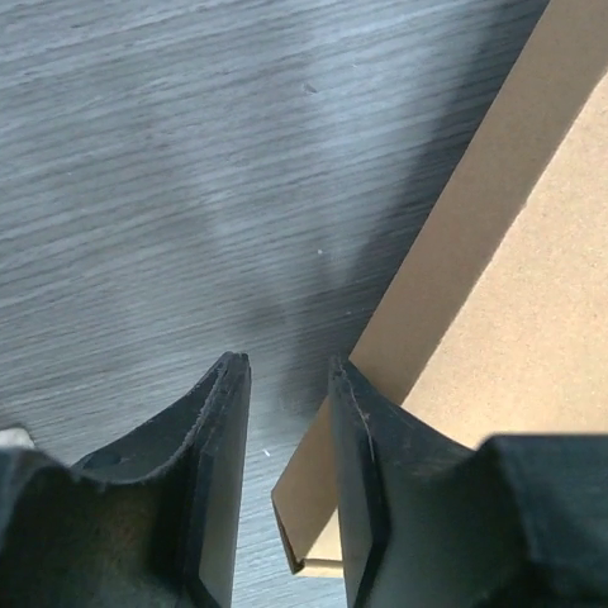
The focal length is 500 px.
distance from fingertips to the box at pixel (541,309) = 7.2 centimeters.
